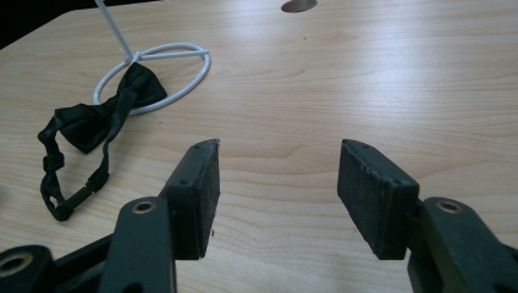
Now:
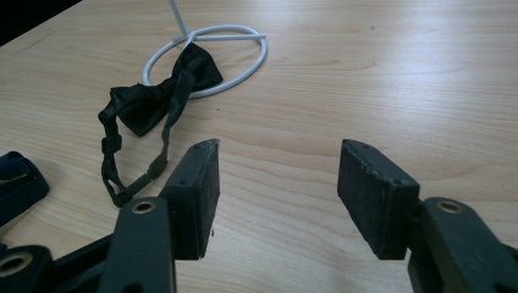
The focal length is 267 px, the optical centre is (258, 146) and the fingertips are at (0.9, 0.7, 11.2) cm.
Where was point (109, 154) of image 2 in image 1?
[50, 171]
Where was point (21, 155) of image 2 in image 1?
out of view
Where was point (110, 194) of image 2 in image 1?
[49, 209]
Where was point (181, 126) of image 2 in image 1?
[124, 140]
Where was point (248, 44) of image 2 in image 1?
[193, 60]
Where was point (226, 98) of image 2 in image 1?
[168, 111]
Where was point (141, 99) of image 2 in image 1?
[82, 118]
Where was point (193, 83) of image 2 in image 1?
[134, 100]
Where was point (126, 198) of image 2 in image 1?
[67, 211]
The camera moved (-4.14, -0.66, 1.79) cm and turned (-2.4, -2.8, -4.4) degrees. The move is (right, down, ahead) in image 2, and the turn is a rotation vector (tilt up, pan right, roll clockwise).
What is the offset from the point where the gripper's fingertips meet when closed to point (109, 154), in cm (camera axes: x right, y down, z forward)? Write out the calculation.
Same point in image 1: (50, 171)
Lens distortion: small
Corrected for the turn = (50, 171) rotated by (2.4, 2.8, 4.4) degrees = (70, 144)
Parallax in x = 70 − 109 = -39 px
Pixels from centre = 70 − 258 = -188 px
Depth = (focal length × move right − pixels from centre × move ahead) ÷ parallax = (267 × (-4.14) − (-188) × 1.79) ÷ (-39) = (-1105.38 − (-336.52)) ÷ (-39) = -768.86 ÷ (-39) = 19.7 cm
Right of the camera = (x − centre x) × depth ÷ focal length = (109 − 258) × 19.7 ÷ 267 = -11.0 cm
Down from the camera = (y − centre y) × depth ÷ focal length = (154 − 146) × 19.7 ÷ 267 = 0.6 cm
Offset = (right, down, depth) − fingertips = (-11.0, 0.6, 19.7) − (0.9, 0.7, 11.2) = (-11.9, -0.1, 8.5) cm
Between the fingers? no
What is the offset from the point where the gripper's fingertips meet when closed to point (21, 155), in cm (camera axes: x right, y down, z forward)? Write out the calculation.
Same point in image 1: out of view, so can't triangulate
Depth by eye ≈ 21.9 cm
Right of the camera ≈ -19.7 cm
Down from the camera ≈ 0.8 cm
Offset = (right, down, depth) − fingertips = (-19.7, 0.8, 21.9) − (0.9, 0.7, 11.2) = (-20.6, 0.1, 10.7) cm
Between the fingers? no
